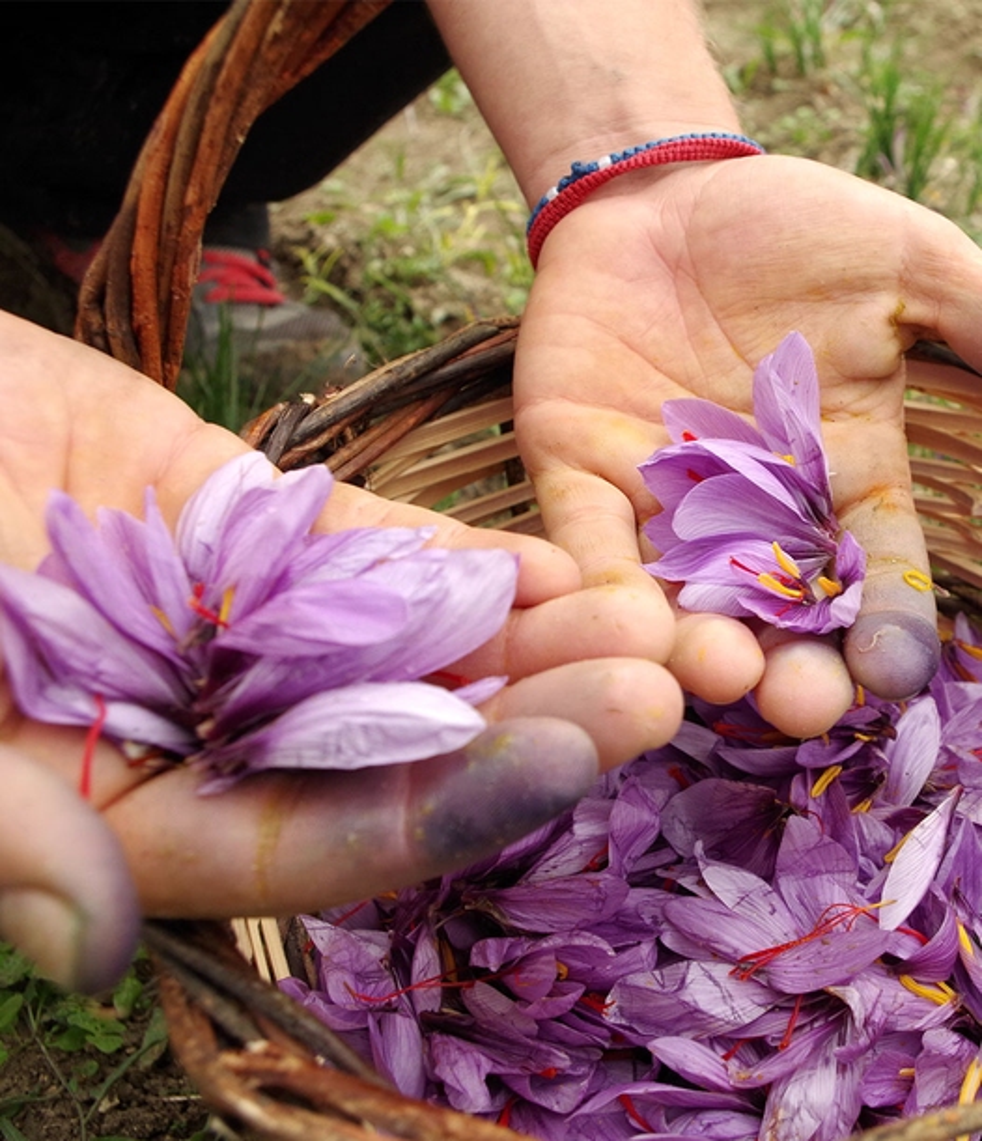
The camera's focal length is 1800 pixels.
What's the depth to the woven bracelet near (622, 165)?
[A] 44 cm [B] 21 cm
[A] 44 cm
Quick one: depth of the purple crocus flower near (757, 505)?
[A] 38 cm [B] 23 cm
[A] 38 cm
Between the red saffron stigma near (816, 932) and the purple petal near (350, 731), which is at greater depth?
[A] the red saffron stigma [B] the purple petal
[A] the red saffron stigma
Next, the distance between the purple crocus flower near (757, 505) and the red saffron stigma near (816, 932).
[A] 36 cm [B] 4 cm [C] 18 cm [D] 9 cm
[D] 9 cm
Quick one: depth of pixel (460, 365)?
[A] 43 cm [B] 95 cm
[A] 43 cm
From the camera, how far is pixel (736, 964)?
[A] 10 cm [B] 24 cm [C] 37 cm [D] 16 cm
[C] 37 cm
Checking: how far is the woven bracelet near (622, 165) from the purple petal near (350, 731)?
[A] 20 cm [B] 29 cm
[A] 20 cm
